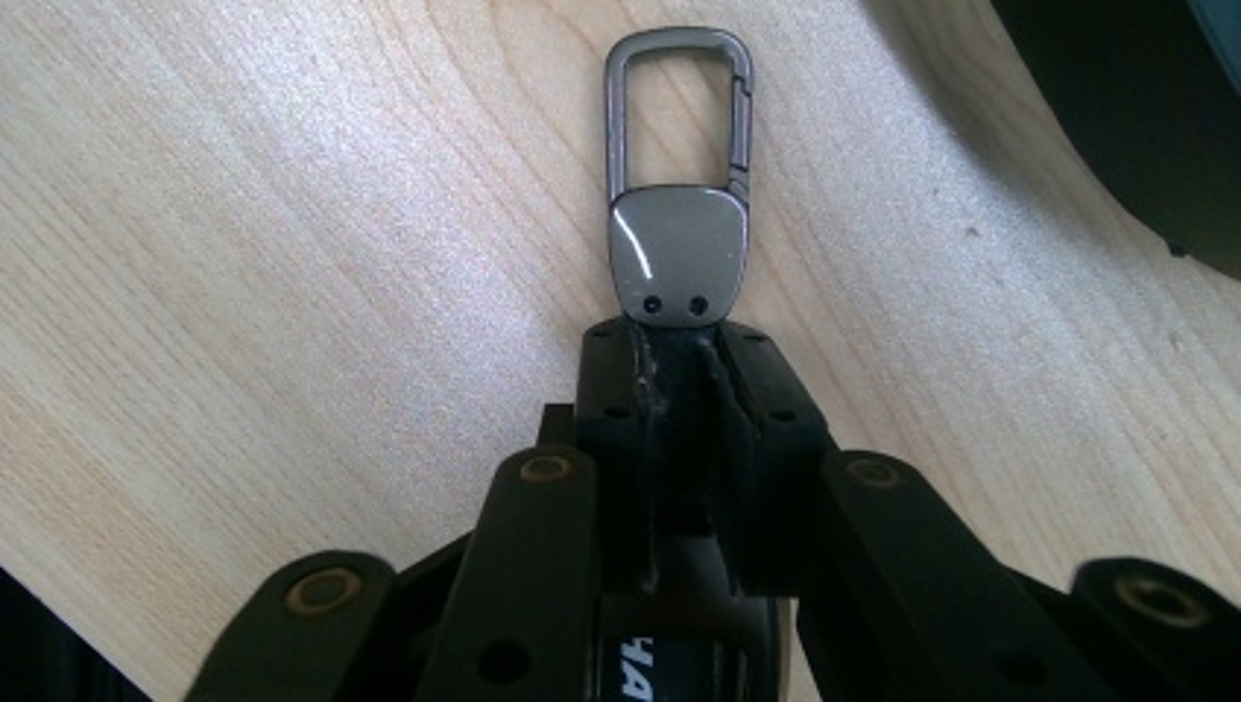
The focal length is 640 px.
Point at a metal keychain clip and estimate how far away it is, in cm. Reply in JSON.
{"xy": [677, 226], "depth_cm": 7.8}
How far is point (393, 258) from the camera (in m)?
0.103
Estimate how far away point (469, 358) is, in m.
0.107
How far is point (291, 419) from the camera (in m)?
0.110
